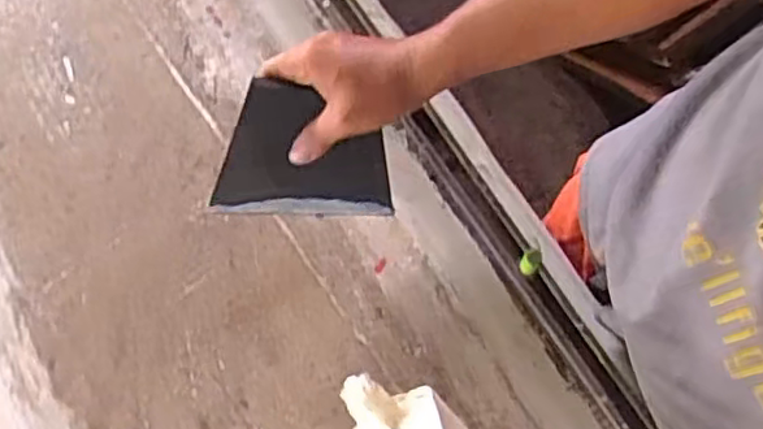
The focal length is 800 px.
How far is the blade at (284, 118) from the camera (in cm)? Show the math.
Edge pixels: (209, 198), (392, 198)
Physical span ≈ 14.4 cm
Span in the image = 392 - 209 = 183 px
Distance = focal length * physical span / span in the image = 800 * 14.4 / 183 = 63.0 cm
